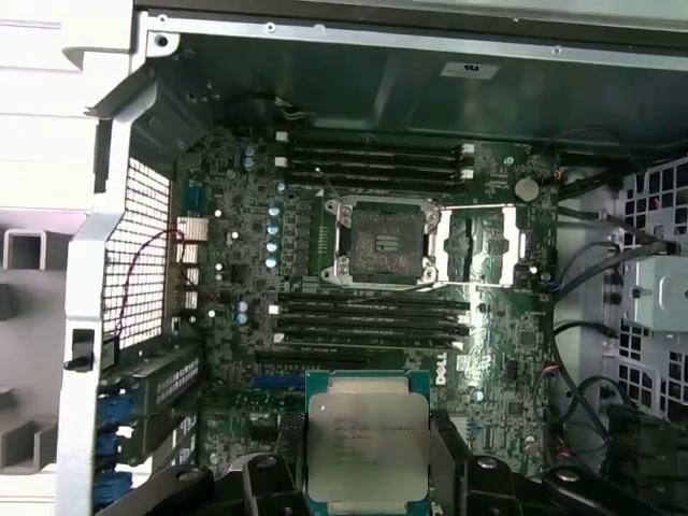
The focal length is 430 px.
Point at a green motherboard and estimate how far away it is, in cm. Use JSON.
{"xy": [359, 249], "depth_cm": 34.5}
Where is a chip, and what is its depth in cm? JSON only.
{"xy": [385, 239], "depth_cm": 34.7}
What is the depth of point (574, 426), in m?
0.353
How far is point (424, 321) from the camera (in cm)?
34.6
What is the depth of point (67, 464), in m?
0.189
